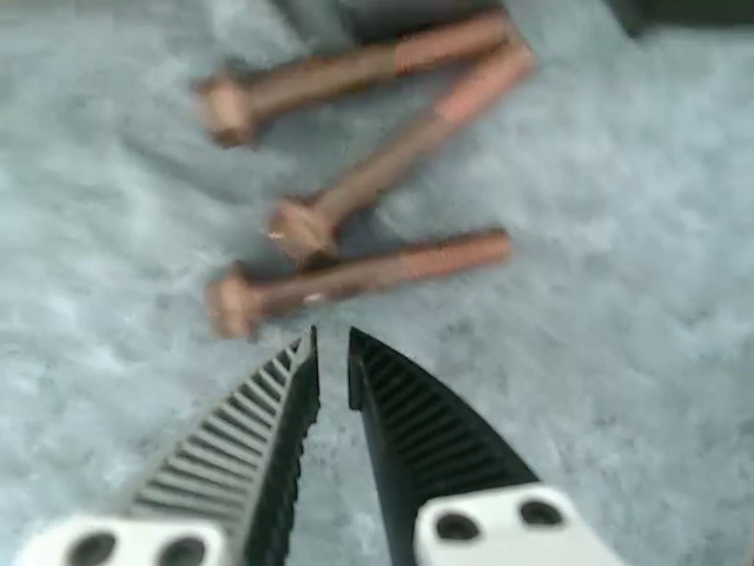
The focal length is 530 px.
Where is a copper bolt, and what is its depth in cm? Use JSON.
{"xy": [239, 303], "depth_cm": 11.8}
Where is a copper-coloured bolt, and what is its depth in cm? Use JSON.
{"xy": [237, 100], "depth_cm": 10.9}
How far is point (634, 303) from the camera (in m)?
0.124
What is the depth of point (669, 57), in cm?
10.9
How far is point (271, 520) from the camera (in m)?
0.084
